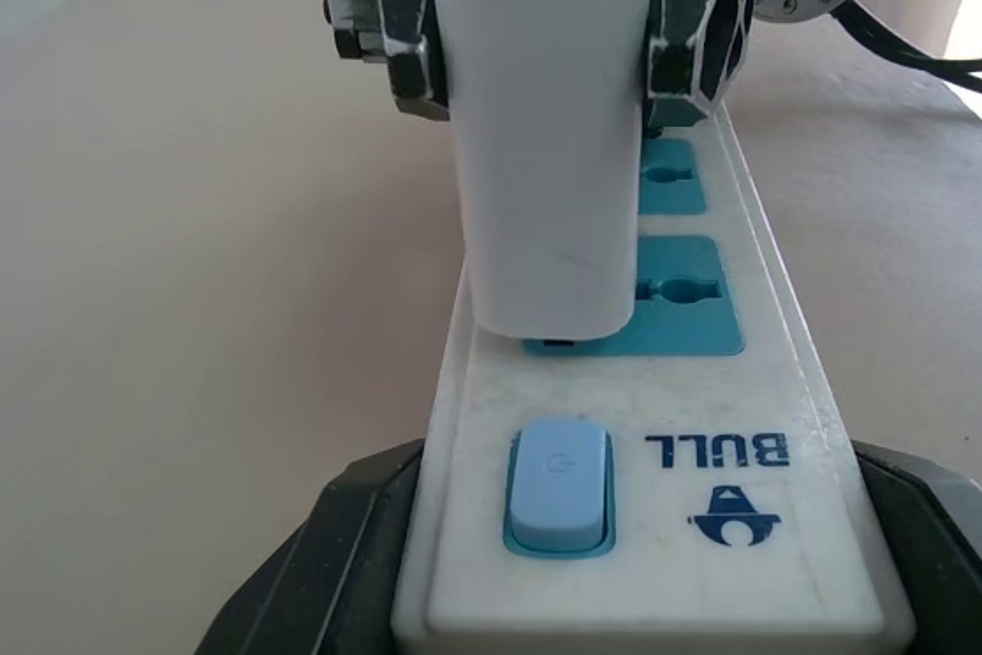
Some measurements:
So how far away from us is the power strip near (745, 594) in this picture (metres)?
0.08 m, roughly.
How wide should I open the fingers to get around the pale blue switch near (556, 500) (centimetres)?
I'd put it at 1 cm.
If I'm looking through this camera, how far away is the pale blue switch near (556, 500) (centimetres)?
It's about 8 cm away.
